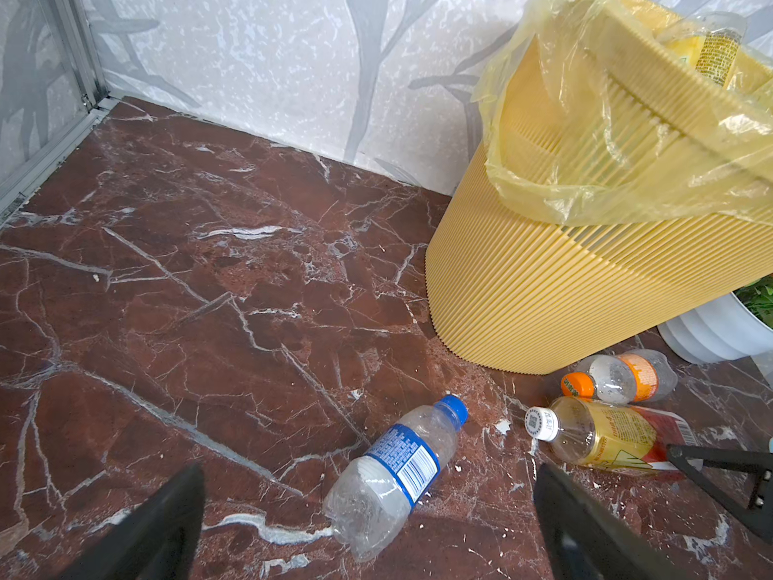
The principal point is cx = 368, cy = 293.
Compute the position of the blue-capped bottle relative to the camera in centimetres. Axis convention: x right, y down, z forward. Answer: [0.3, 14.2, 24.7]
